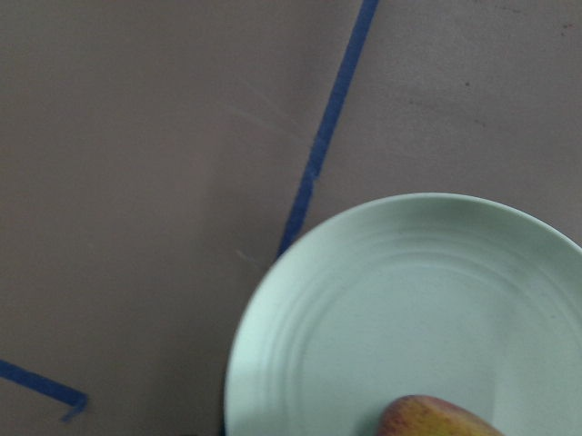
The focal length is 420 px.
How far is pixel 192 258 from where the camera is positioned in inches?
10.63

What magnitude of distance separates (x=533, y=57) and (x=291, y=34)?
0.157 metres

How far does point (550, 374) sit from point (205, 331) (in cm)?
20.3

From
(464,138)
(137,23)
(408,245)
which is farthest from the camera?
(137,23)

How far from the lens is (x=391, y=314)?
0.811 ft

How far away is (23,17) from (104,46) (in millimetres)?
67

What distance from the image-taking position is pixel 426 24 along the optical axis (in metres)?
0.277

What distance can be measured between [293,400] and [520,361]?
0.431ft

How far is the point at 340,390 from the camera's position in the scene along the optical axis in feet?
0.796

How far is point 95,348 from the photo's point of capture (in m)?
0.268

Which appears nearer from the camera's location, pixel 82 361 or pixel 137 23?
pixel 82 361

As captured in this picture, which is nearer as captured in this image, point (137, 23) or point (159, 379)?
point (159, 379)

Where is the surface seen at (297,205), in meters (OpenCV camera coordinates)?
(0.004, -0.007, 0.269)

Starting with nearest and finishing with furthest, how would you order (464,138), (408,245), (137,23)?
(408,245), (464,138), (137,23)

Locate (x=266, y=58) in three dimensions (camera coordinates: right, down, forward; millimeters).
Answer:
(-17, -106, 282)

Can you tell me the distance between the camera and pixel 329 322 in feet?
0.809

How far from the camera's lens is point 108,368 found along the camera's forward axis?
0.265m

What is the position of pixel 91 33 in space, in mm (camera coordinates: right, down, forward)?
(-141, -129, 294)

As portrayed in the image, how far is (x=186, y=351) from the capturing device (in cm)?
26.3

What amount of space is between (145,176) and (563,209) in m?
0.265

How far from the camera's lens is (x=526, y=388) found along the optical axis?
0.238 meters

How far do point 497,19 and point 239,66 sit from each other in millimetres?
172
